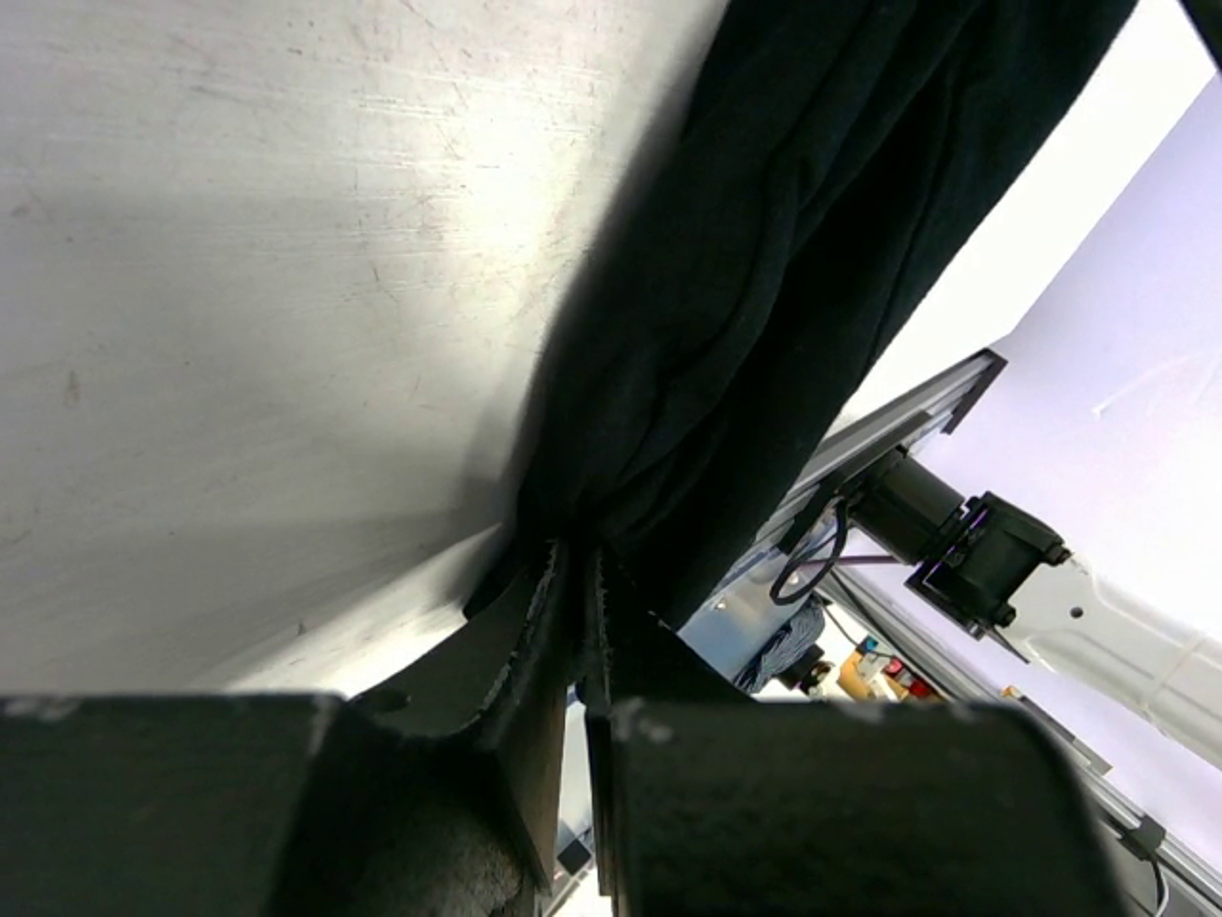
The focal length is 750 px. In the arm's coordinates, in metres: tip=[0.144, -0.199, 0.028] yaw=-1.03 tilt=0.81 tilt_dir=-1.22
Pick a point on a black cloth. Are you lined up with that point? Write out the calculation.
Black cloth: at (860, 132)
Where the gripper would land, going straight down: (536, 511)
Offset right in the image ≈ 0.069 m
Offset up in the image ≈ 0.058 m
Image right, in the arm's axes = (cos(yaw), sin(yaw)) = (cos(-1.03), sin(-1.03)) = (0.515, -0.857)
Image up, in the arm's axes = (-sin(yaw), cos(yaw)) = (0.857, 0.515)
Move = offset right × image right + offset up × image up = 0.069 × (0.515, -0.857) + 0.058 × (0.857, 0.515) = (0.085, -0.029) m
Goal = tip + move = (0.144, -0.199) + (0.085, -0.029) = (0.229, -0.228) m
Distance to move = √(0.085² + (-0.029)²) = 0.090 m
Lined up (within 0.02 m)? 0.090 ≥ 0.02, so no
